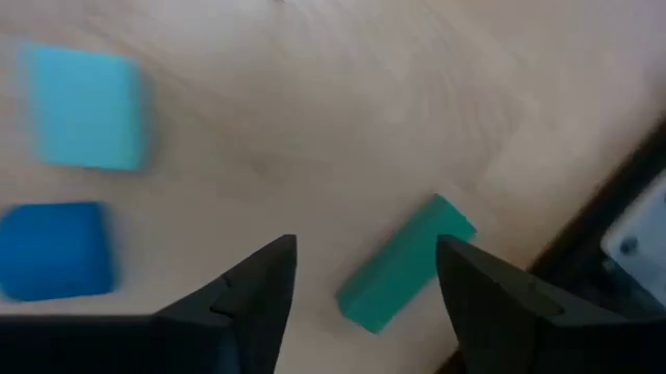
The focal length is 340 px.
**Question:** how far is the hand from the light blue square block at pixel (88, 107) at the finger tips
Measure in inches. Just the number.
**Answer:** 4.0

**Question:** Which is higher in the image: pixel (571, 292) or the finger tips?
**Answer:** the finger tips

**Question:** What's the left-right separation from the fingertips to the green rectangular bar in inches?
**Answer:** right by 0.9

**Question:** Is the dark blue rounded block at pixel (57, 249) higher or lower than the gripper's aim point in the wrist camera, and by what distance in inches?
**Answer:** down by 0.3

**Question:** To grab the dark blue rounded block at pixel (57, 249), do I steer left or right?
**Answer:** left

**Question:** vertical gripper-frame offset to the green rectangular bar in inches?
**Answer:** down by 1.4

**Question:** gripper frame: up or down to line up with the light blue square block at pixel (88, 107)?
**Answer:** up

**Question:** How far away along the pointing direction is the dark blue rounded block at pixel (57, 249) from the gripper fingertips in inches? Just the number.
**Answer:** 0.4

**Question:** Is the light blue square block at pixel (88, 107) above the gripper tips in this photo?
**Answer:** yes

